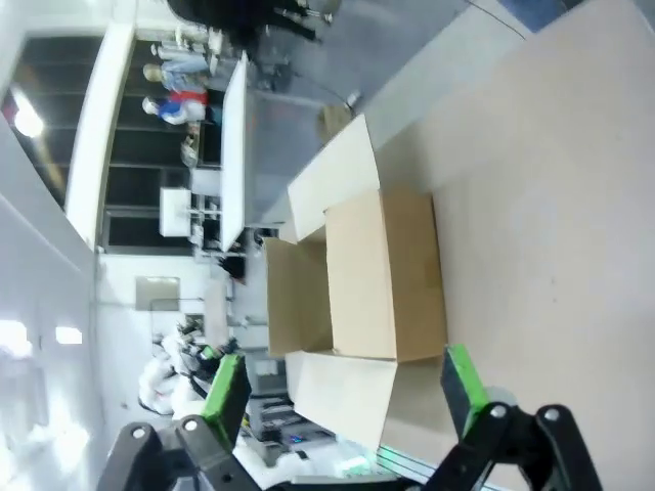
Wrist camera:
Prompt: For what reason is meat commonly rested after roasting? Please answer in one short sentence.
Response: Resting helps the meat retain its juices when it is carved.

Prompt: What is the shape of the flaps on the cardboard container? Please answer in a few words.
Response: Roughly rectangular

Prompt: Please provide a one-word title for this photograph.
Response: Carton

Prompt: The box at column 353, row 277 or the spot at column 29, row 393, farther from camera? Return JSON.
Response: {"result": "spot at column 29, row 393"}

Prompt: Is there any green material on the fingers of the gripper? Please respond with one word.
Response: Yes

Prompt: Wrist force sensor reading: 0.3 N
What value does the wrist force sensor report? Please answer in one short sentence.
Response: The wrist force sensor reports 0.3 N.

